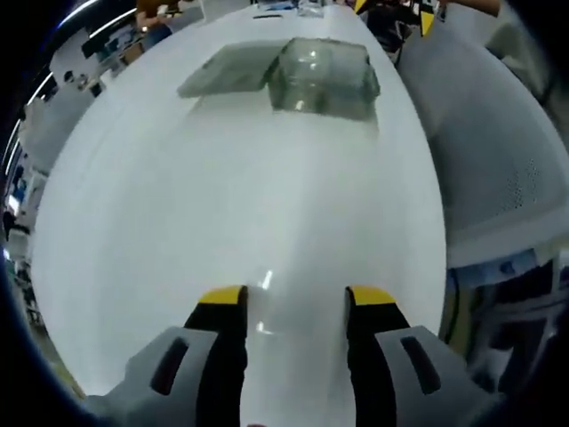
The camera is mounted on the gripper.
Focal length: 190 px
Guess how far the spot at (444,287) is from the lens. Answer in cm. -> roughly 12 cm
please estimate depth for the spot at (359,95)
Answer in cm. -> roughly 21 cm
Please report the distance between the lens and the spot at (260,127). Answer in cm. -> roughly 19 cm
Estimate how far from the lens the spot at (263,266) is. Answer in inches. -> roughly 5 in
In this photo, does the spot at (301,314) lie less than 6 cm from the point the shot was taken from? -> no
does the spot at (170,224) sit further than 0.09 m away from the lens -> yes
